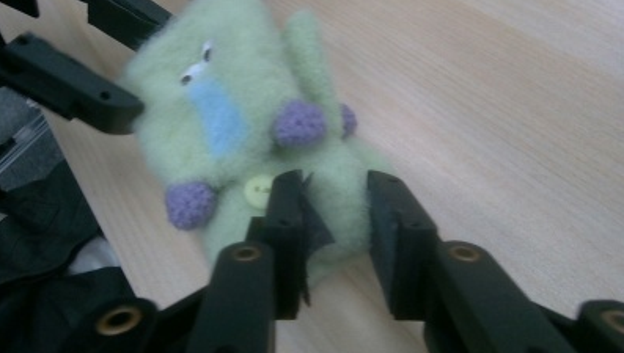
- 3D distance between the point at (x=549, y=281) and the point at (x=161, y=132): 13.5 cm
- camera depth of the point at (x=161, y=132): 11.7 cm
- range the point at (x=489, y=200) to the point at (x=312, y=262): 6.9 cm
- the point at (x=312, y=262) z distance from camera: 9.4 cm
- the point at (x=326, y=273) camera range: 12.0 cm
